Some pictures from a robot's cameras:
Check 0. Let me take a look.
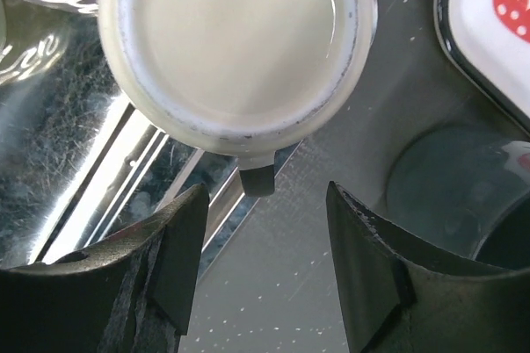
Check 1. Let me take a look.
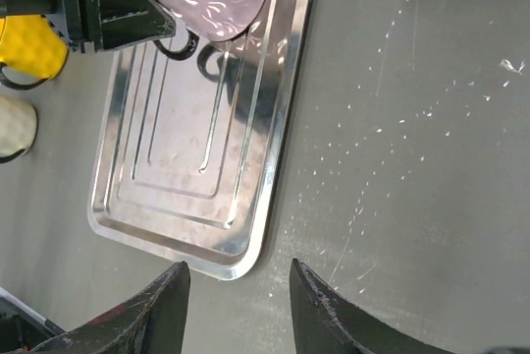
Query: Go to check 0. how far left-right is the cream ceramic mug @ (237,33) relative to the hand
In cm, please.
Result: Probably 0.8 cm left.
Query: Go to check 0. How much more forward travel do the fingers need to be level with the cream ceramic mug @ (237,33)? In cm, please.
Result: The cream ceramic mug @ (237,33) is 0.9 cm ahead.
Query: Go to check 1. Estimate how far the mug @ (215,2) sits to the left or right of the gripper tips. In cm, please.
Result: Around 2.3 cm left.
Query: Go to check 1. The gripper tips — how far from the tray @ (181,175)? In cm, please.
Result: It's 25.0 cm.
